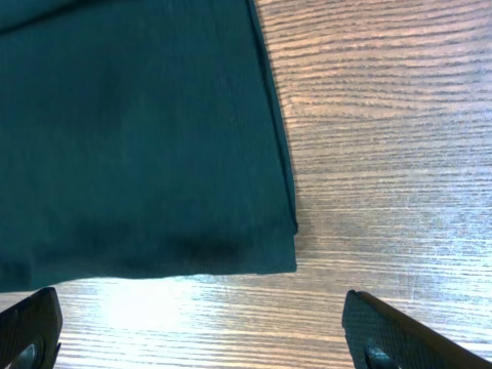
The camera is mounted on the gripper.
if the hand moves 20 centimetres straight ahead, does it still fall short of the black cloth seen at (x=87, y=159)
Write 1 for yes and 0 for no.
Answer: 0
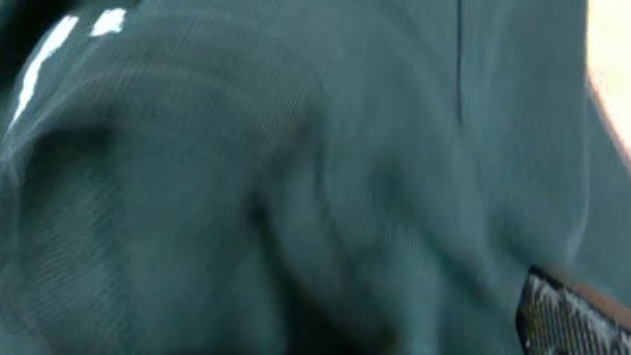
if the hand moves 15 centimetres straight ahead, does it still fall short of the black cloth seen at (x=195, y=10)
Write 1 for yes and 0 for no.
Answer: 0
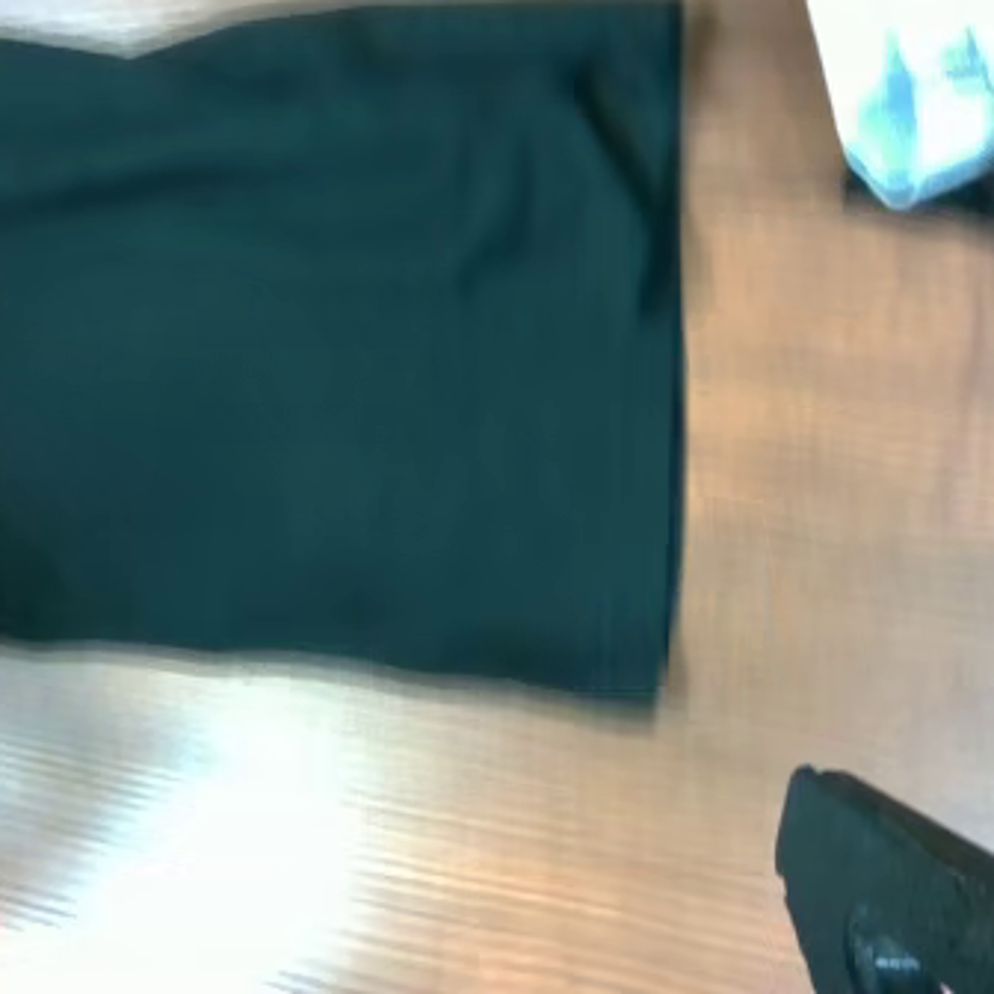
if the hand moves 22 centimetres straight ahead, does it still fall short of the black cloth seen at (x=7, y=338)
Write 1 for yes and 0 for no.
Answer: 1
